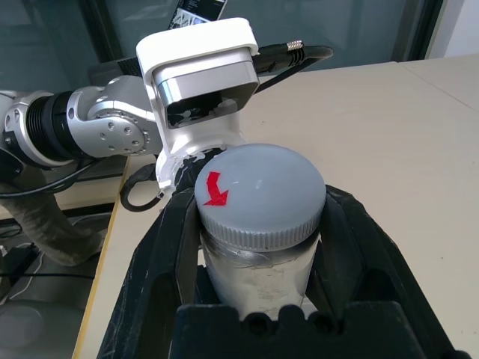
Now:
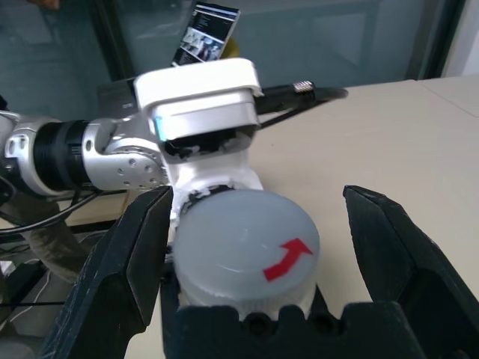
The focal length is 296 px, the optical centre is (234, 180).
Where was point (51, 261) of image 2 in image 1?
[44, 243]
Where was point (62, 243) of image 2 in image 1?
[55, 225]
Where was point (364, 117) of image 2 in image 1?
[347, 93]
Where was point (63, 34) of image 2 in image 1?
[48, 14]
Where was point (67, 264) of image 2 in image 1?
[61, 246]
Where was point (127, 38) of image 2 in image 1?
[114, 20]
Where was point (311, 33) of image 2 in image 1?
[299, 15]
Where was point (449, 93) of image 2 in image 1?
[427, 71]
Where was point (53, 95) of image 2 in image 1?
[40, 78]
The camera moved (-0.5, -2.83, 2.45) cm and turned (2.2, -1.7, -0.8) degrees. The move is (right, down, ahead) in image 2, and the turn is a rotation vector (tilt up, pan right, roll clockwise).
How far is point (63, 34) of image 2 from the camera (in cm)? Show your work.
Match in image 1: (48, 14)
Lens distortion: small
Without the rotation = (48, 14) rotated by (-2.2, 1.7, 0.8) degrees = (66, 29)
Disparity in y = 29 - 34 = -5 px, too small to triangulate
Depth ≈ 109.6 cm
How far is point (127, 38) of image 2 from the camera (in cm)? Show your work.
Match in image 1: (114, 20)
Lens distortion: small
Without the rotation = (114, 20) rotated by (-2.2, 1.7, 0.8) degrees = (128, 35)
Disparity in y = 35 - 38 = -3 px, too small to triangulate
Depth ≈ 113.7 cm
